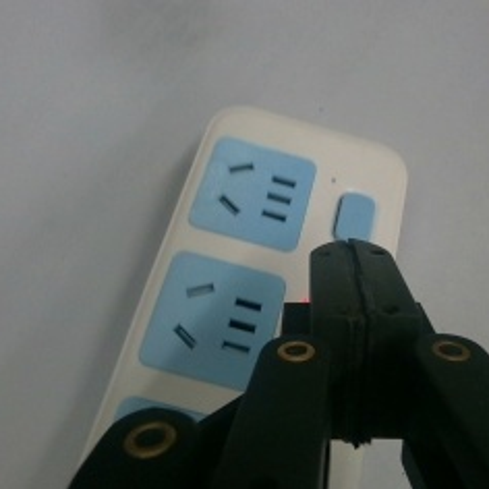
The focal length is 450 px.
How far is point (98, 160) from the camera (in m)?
0.172
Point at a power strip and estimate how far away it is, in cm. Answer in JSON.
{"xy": [177, 284], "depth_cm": 12.9}
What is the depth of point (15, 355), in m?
0.143
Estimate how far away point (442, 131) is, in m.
0.198
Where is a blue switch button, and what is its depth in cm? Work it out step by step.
Pixel: (355, 216)
Opposite edges: (336, 216), (374, 216)
Size in pixels = 374 − 336 = 38 px
Real size ≈ 1.2 cm
Distance = focal length × real size / size in pixels = 450 × 1.2 / 38 = 14.2 cm
